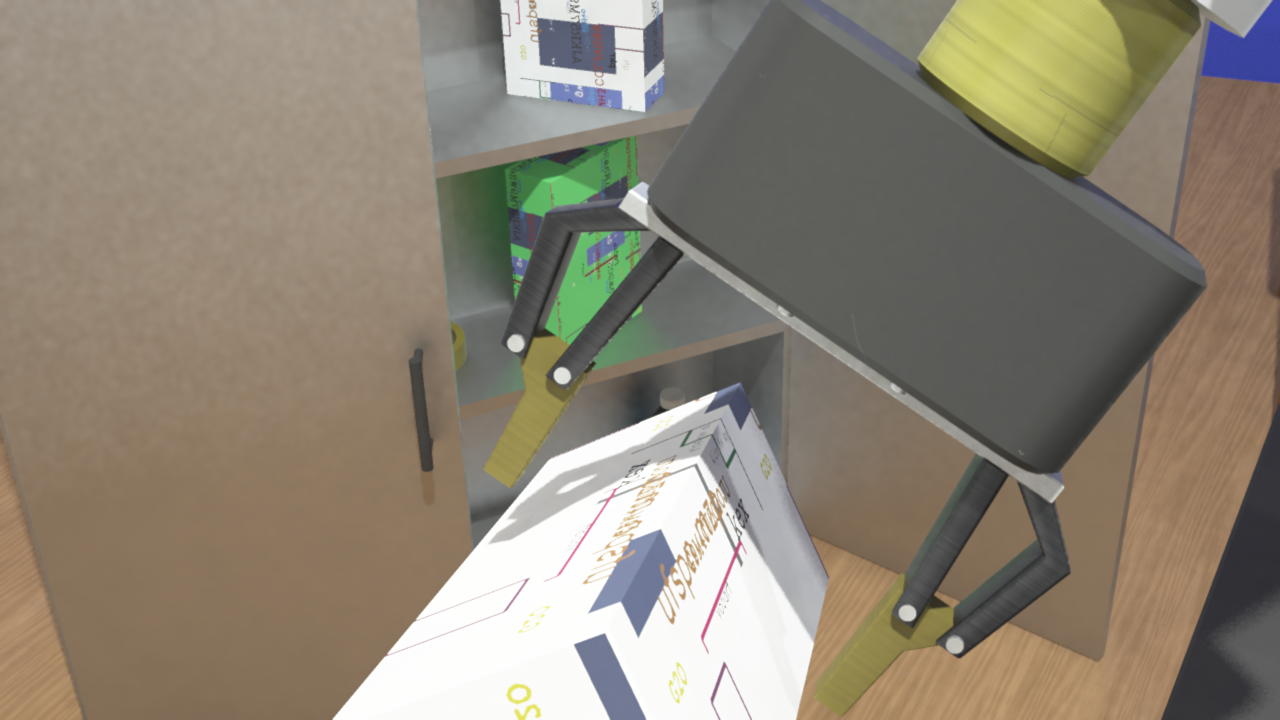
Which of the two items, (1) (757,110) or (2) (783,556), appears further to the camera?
(2) (783,556)

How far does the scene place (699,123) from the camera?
0.40 m

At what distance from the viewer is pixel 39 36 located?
125.7 centimetres

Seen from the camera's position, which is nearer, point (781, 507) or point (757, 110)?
point (757, 110)

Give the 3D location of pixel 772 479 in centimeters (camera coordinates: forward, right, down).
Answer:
(51.9, 4.3, 3.9)

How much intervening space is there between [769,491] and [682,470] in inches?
2.81

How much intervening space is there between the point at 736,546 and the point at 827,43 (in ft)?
0.49

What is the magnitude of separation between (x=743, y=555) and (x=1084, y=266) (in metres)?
0.13

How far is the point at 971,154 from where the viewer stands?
1.233 ft

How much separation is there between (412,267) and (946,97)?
103.2cm

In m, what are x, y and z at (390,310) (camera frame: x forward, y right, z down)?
(1.398, -0.218, -0.043)

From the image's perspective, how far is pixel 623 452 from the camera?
0.51m

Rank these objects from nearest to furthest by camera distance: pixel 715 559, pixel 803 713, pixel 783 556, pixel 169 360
pixel 715 559
pixel 783 556
pixel 169 360
pixel 803 713

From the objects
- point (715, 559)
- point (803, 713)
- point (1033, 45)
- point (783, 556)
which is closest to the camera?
point (1033, 45)

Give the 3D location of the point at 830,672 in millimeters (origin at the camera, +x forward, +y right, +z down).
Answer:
(437, 52, 85)

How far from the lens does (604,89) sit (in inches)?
63.67

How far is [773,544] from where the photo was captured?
489 mm

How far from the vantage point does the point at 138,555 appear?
1528 millimetres

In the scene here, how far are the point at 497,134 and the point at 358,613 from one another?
490 millimetres

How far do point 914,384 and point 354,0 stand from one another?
0.95 m

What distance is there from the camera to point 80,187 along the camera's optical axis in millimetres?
1326

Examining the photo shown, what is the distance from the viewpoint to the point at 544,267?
1.377 ft
